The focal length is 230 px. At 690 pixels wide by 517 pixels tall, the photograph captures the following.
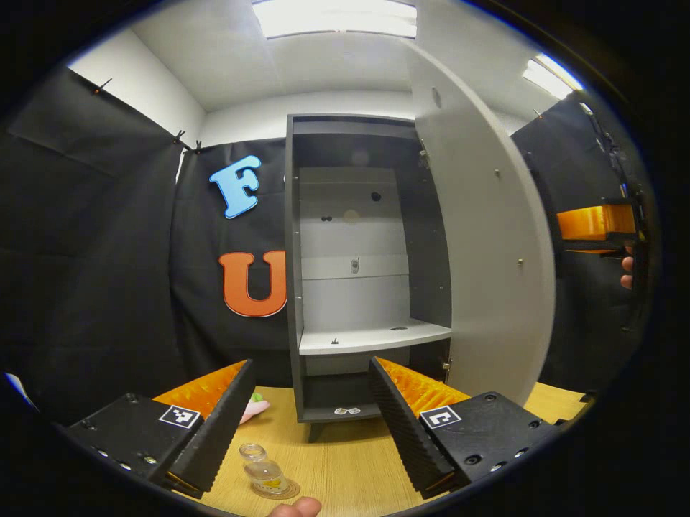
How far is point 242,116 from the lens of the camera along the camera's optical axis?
1392 millimetres

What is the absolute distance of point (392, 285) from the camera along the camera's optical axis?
2.425ft

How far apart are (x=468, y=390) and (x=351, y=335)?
32.6 centimetres

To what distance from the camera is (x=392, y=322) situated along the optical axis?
2.310 feet

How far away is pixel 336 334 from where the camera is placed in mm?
570

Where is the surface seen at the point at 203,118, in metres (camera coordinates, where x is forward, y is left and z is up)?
(1.374, 1.185, 1.430)

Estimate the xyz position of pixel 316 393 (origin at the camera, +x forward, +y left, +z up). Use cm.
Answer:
(53.5, 6.7, -42.5)

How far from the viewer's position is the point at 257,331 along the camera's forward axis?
84.2 centimetres

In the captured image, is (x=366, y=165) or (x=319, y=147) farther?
(x=366, y=165)

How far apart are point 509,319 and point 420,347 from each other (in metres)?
0.38

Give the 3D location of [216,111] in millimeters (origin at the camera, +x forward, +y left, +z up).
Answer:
(1393, 1070, 1493)

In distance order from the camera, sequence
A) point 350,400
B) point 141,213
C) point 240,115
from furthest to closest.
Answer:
point 240,115 > point 141,213 > point 350,400

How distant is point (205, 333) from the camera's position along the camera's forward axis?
0.80 metres

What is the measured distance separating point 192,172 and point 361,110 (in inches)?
51.73

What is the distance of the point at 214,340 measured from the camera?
2.651 ft

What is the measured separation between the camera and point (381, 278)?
2.417 ft

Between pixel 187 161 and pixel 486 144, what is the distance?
1.25m

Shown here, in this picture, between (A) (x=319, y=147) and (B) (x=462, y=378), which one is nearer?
(B) (x=462, y=378)

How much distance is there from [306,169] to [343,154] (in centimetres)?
17.5

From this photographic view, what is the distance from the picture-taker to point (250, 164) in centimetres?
96.1

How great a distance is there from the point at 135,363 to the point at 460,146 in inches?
49.05

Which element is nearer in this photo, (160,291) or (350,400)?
(350,400)

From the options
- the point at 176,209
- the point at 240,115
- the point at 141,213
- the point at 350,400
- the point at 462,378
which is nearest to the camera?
the point at 462,378
